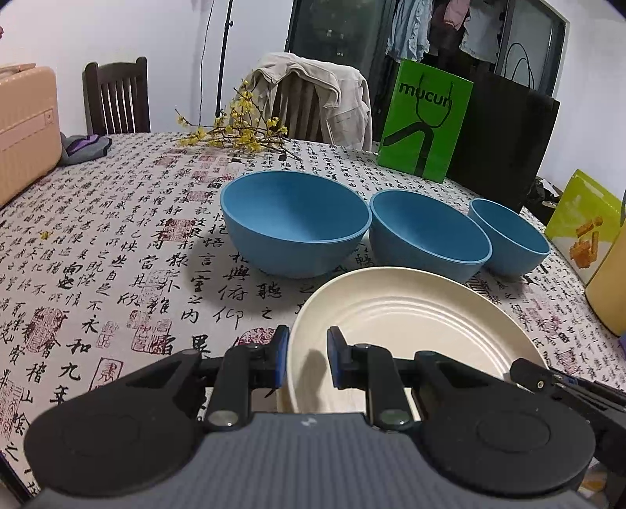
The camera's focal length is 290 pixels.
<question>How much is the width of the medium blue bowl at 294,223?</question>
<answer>125 millimeters</answer>
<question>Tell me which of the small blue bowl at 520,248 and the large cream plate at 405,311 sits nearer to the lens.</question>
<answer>the large cream plate</answer>
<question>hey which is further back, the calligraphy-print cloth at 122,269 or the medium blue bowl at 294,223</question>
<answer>the medium blue bowl</answer>
